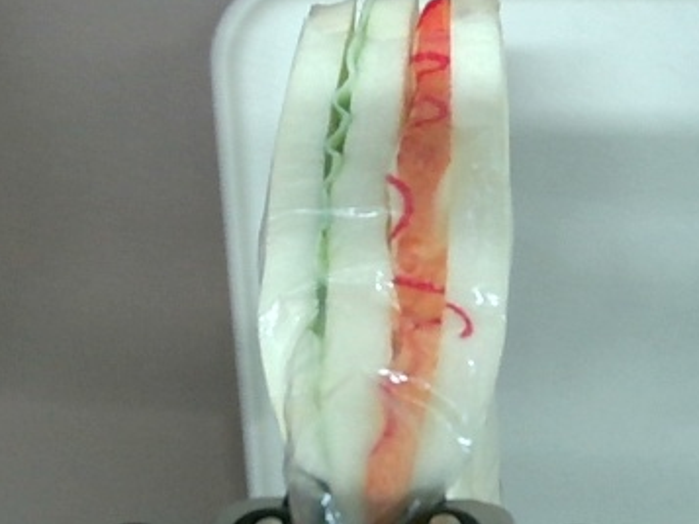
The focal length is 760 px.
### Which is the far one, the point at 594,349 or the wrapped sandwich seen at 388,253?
the point at 594,349

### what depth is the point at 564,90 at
28.1 cm

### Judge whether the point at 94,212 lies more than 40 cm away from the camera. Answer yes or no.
no

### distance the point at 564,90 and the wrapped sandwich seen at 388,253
16.6 cm

